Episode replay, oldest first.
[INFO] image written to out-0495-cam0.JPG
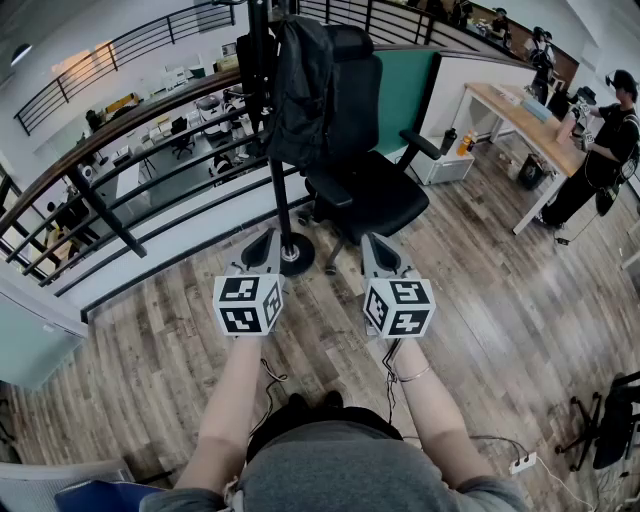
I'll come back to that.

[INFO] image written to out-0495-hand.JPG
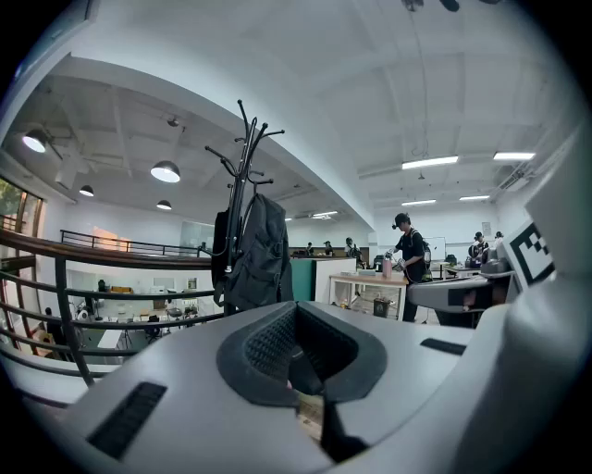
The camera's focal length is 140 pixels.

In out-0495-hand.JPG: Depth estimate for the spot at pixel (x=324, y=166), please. Estimated at 6.6 feet.
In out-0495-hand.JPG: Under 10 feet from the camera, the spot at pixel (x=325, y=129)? Yes.
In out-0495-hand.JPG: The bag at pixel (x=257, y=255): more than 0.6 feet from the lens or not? Yes.
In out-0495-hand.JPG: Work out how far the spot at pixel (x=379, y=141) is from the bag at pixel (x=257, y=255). Around 11.5 feet, point to point.
